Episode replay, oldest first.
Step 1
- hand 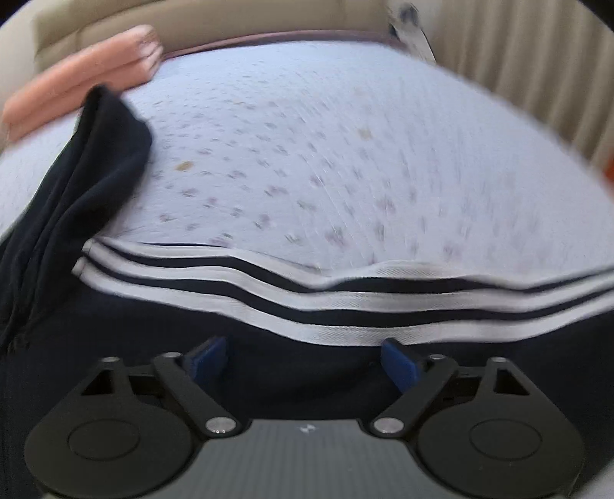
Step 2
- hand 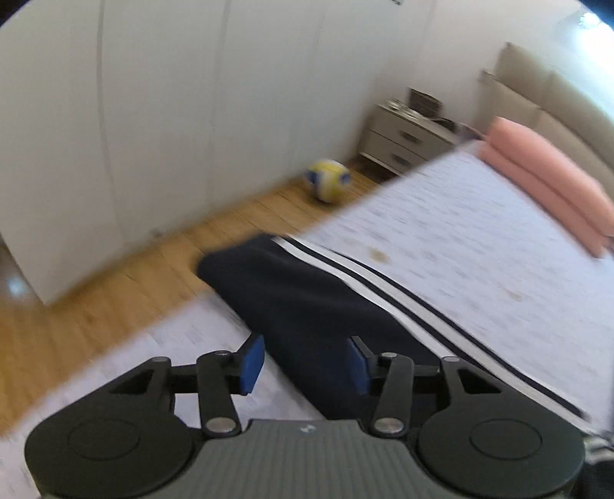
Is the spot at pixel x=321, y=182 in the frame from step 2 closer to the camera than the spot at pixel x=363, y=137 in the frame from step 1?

Nope

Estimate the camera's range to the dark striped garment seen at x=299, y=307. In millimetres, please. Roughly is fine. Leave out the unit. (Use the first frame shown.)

159

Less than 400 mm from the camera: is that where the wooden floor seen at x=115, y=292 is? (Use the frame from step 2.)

Nope

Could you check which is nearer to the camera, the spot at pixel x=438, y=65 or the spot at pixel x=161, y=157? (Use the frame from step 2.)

spot at pixel x=161, y=157

